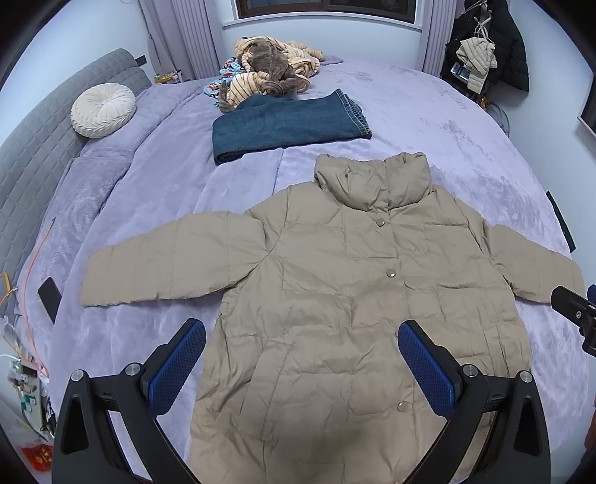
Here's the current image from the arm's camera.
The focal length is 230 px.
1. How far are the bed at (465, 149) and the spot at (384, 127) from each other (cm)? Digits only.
29.1
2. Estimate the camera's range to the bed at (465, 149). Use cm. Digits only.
55.0
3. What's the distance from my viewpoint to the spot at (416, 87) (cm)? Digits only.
78.8
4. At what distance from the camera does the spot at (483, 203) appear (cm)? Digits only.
42.7
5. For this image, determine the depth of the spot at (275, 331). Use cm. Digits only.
32.4
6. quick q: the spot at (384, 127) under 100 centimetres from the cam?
Yes
